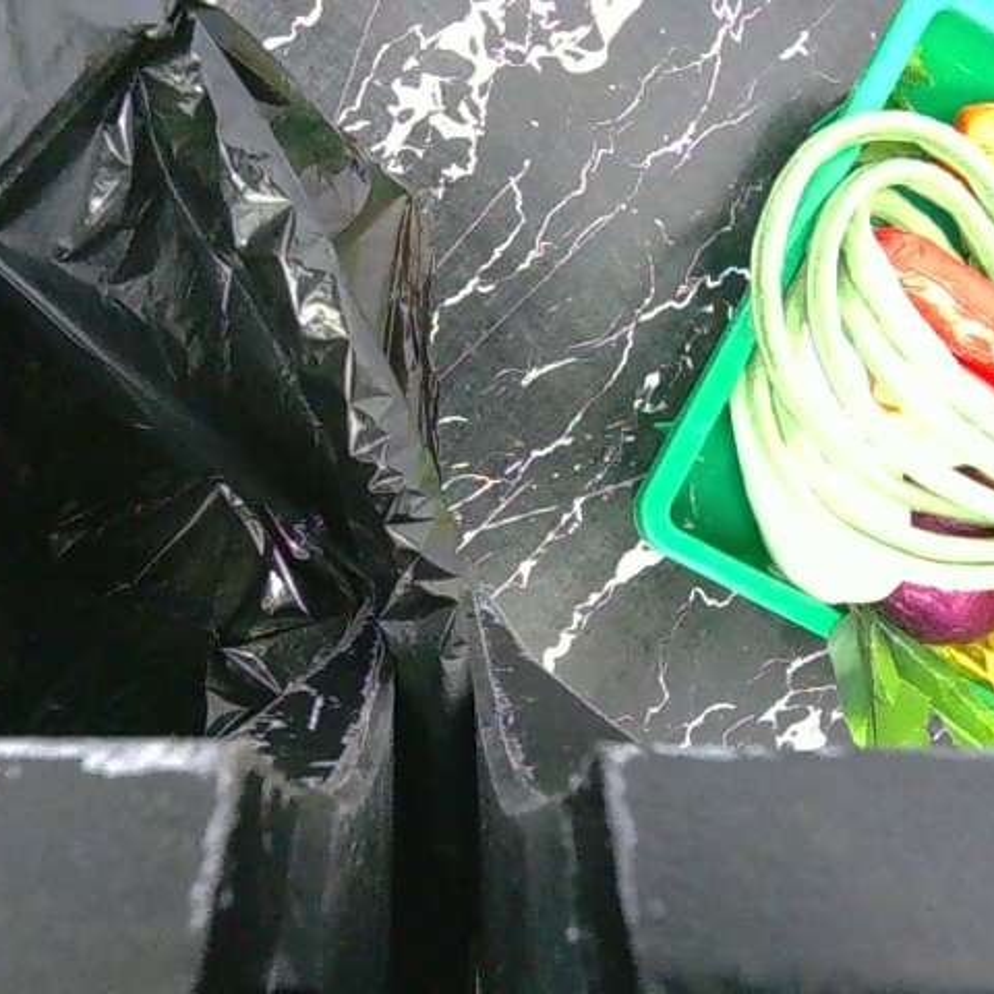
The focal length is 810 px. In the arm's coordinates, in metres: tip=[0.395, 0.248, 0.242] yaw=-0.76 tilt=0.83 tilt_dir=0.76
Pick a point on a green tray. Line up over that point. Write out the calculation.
Green tray: at (980, 50)
Going straight down, the gripper lands at: (437, 611)
Offset right in the image ≈ 0.224 m
Offset up in the image ≈ 0.191 m
Image right, in the arm's axes = (cos(yaw), sin(yaw)) = (cos(-0.76), sin(-0.76)) = (0.725, -0.689)
Image up, in the arm's axes = (-sin(yaw), cos(yaw)) = (0.689, 0.725)
Move = offset right × image right + offset up × image up = 0.224 × (0.725, -0.689) + 0.191 × (0.689, 0.725) = (0.294, -0.016) m
Target = tip + move = (0.395, 0.248) + (0.294, -0.016) = (0.689, 0.232) m
Distance to move = √(0.294² + (-0.016)²) = 0.294 m
Already lined up (within 0.02 m)? 0.294 ≥ 0.02, so no
